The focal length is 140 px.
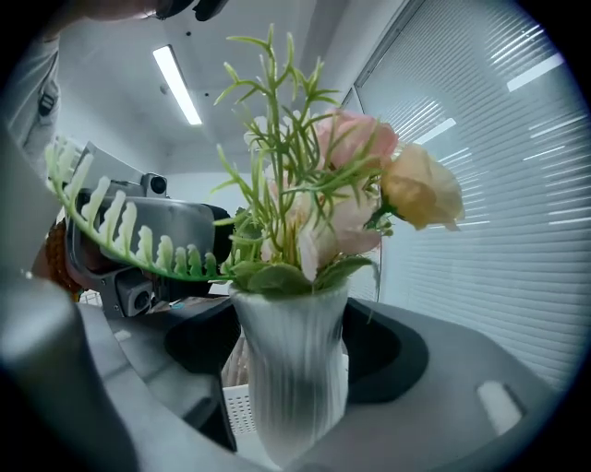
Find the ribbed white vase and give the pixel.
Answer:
[286, 341]

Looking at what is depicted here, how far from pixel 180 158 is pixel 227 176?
58.46 inches

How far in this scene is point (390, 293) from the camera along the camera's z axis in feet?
2.00

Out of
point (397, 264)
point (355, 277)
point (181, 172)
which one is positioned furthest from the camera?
point (181, 172)

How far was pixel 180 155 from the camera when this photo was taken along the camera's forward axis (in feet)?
8.53

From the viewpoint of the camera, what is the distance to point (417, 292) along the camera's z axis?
458mm

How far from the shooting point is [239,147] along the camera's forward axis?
2.80m

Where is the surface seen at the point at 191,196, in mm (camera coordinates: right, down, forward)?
(-2273, -826, 2613)

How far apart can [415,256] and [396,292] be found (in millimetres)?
209

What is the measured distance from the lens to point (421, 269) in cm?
45.7

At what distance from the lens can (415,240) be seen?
0.50 m

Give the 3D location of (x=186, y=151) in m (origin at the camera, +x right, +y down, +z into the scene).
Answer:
(-2.682, -2.043, 2.622)

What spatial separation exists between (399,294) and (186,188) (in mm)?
3843

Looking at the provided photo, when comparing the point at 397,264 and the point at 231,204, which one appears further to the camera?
the point at 231,204

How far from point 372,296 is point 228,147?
12.288 feet

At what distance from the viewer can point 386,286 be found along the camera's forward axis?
642 millimetres

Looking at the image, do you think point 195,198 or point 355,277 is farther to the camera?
point 195,198

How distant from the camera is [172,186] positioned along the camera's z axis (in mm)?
2556
